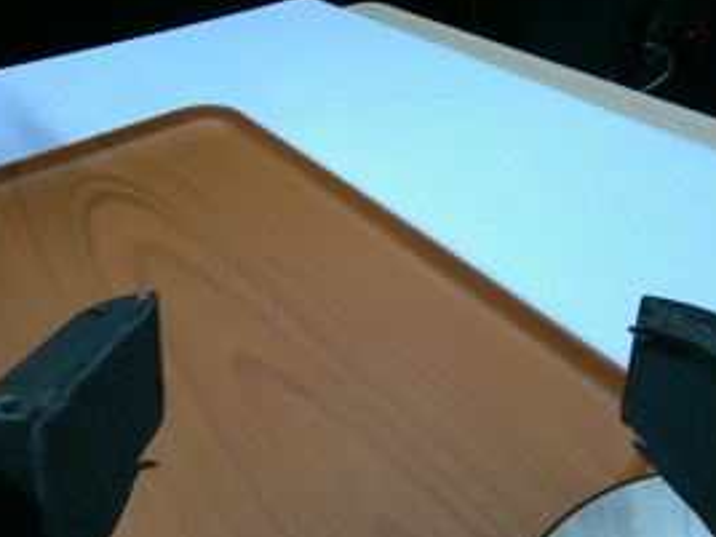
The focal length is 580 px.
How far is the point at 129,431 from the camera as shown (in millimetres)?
80

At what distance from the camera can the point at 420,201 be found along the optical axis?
14.14 inches

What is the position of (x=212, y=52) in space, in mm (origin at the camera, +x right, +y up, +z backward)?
(-140, 208, -555)

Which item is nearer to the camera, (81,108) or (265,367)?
(265,367)

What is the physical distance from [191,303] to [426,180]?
172 mm

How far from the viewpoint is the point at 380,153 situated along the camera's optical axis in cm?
40.3

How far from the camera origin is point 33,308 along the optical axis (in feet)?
0.935

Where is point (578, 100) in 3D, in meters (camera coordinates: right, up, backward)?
(0.173, 0.133, -0.466)

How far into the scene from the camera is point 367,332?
0.890 ft

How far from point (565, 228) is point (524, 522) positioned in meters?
0.186

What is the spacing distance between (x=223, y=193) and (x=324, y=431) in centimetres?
18.8

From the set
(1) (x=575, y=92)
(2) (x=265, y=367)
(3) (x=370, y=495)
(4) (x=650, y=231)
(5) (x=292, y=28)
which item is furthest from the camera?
(5) (x=292, y=28)

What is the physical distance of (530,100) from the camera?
18.36 inches

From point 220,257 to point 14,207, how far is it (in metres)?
0.148

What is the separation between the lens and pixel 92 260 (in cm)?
31.4

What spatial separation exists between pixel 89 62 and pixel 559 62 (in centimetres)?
124.3

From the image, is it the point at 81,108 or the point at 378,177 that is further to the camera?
the point at 81,108

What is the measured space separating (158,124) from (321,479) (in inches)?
12.04

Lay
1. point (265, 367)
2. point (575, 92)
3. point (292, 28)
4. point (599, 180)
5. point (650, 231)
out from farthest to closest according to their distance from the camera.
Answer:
point (292, 28) > point (575, 92) > point (599, 180) > point (650, 231) > point (265, 367)

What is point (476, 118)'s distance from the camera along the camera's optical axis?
44.4cm

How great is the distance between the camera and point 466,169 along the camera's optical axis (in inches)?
15.28

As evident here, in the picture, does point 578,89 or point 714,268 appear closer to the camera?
point 714,268

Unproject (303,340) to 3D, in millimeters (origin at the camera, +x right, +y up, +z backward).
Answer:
(-26, -33, -268)
